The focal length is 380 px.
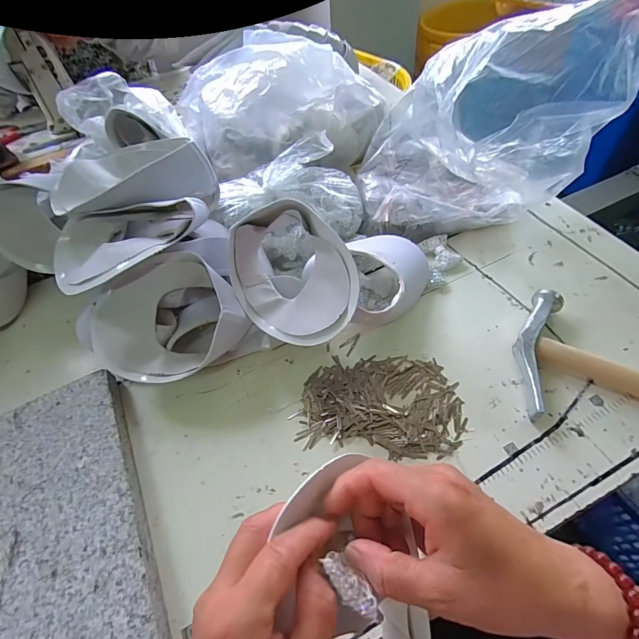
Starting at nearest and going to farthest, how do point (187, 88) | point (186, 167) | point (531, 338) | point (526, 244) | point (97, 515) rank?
1. point (97, 515)
2. point (531, 338)
3. point (186, 167)
4. point (526, 244)
5. point (187, 88)

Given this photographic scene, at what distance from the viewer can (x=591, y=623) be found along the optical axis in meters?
0.184

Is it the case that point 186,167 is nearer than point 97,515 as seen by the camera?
No

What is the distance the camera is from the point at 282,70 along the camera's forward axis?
0.514 m

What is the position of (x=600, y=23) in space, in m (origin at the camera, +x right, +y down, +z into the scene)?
(0.282, -0.297, 0.381)

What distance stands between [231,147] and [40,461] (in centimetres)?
43.3

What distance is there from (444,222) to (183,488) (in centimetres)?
41.6

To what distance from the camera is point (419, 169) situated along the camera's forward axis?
0.517 m

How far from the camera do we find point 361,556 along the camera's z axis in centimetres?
21.4

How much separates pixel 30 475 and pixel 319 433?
26.4cm

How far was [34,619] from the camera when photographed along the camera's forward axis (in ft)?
0.918

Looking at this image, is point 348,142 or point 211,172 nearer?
point 211,172

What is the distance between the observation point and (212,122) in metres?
0.544

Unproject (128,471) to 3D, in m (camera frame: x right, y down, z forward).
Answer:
(-0.172, 0.137, 0.342)

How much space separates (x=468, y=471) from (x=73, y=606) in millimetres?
327

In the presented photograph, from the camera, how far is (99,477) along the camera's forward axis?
33.6cm

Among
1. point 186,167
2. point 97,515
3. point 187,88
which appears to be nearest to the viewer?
point 97,515

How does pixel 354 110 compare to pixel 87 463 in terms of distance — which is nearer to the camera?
pixel 87 463

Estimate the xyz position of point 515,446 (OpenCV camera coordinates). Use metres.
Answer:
(0.176, 0.114, 0.341)

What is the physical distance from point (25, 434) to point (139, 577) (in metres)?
0.187

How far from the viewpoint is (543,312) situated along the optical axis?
1.285ft

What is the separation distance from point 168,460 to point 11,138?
0.730 m

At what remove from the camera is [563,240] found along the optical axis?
47.9cm
